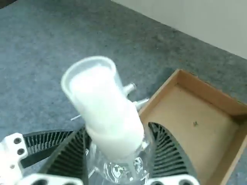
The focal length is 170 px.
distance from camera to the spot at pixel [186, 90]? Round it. approximately 35 centimetres
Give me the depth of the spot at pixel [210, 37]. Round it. approximately 41 centimetres
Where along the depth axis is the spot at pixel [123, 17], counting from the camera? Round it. approximately 48 centimetres
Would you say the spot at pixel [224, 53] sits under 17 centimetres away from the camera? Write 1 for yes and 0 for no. 0
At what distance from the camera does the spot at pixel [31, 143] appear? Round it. approximately 15 centimetres
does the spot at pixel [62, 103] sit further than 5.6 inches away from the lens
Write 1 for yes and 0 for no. 1
